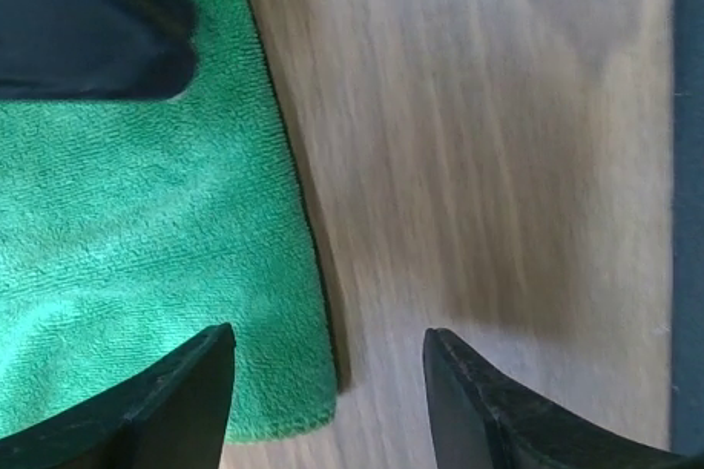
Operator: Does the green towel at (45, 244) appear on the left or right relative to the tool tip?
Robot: Left
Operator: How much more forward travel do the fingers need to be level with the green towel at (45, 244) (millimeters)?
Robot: About 43 millimeters
